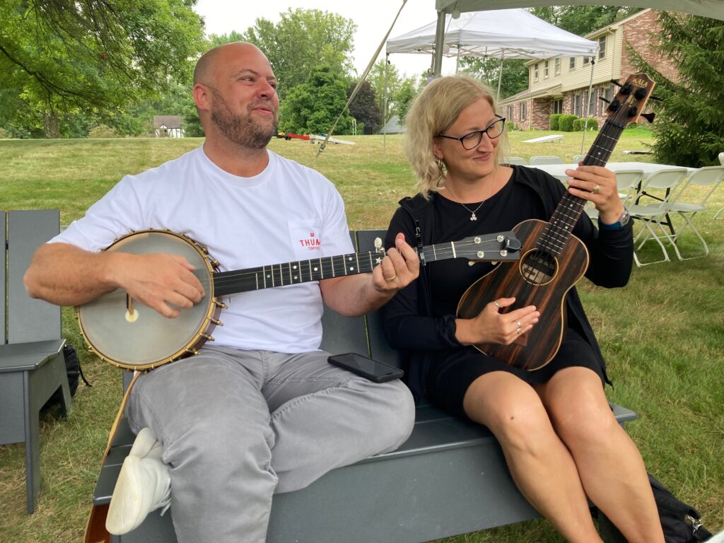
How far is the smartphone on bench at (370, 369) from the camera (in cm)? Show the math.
Edges: (330, 355), (397, 379)
Physical size: about 22.6 cm
Size in the image = sqrt((397 - 330)^2 + (379 - 355)^2) = 71 px
Focal length: about 600 px
Depth = focal length * physical size / size in the image = 600 * 22.6 / 71 = 191.0 cm
